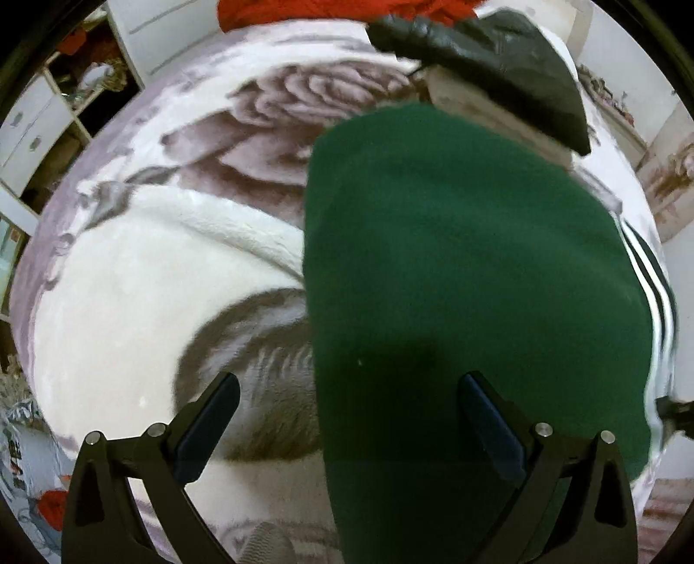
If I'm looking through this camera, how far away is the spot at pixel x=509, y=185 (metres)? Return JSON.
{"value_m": 0.133}
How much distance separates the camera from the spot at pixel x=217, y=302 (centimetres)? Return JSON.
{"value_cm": 18.7}
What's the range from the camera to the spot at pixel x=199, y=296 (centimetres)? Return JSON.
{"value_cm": 18.7}
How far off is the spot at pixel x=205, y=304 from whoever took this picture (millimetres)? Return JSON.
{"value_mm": 186}
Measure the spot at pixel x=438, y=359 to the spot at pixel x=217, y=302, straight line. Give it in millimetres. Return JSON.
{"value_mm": 160}
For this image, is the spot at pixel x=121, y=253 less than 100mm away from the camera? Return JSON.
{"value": false}
